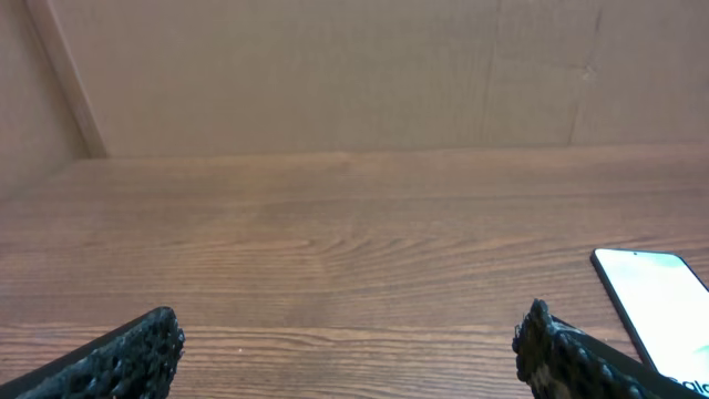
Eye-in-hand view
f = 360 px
Should the end effector go left or right so it's aligned with the phone?
=> right
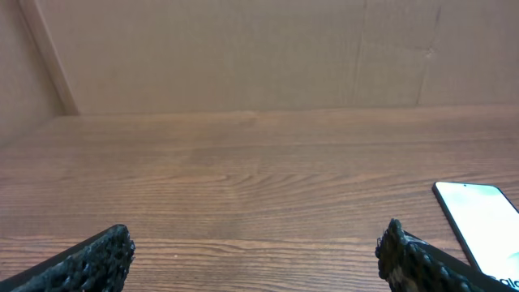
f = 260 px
Should the end effector go left or right so it's aligned with the phone?
=> right
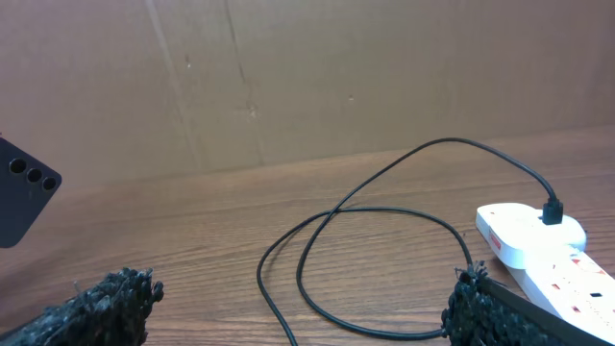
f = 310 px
Should the end effector go left or right so it's aligned with the connector?
=> right
